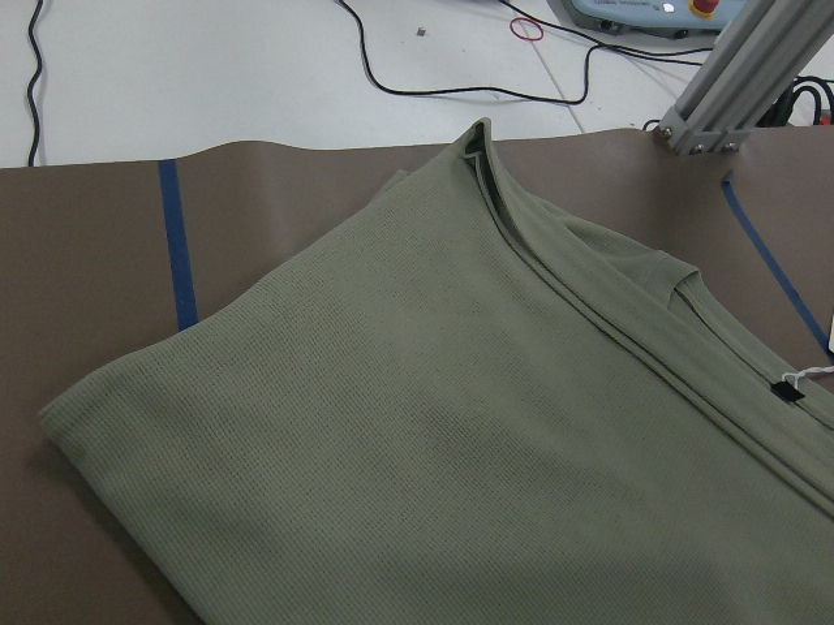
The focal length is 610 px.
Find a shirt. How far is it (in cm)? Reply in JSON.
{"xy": [456, 430], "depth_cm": 31.8}
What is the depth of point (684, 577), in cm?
30.3
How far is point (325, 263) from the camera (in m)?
0.35
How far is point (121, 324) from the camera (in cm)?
30.9
